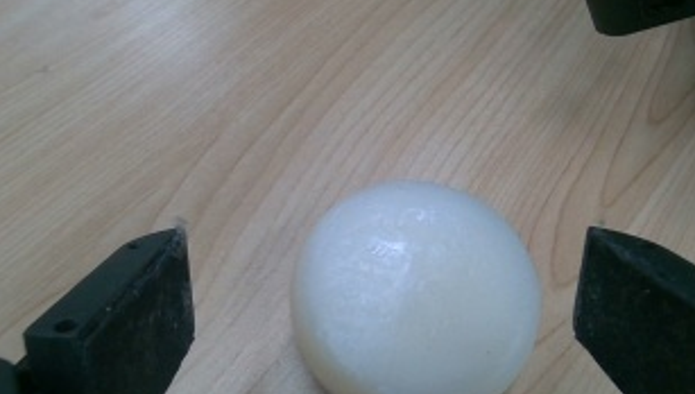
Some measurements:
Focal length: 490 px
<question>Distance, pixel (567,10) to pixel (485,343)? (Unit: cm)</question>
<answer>approx. 18.2 cm</answer>
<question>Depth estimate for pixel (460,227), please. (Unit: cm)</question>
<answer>approx. 12.8 cm</answer>
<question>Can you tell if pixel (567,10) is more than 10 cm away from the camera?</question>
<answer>yes</answer>
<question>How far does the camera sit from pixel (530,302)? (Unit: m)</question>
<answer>approx. 0.122 m</answer>
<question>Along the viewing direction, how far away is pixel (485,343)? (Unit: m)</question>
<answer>approx. 0.114 m</answer>
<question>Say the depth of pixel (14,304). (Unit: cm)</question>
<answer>approx. 14.8 cm</answer>
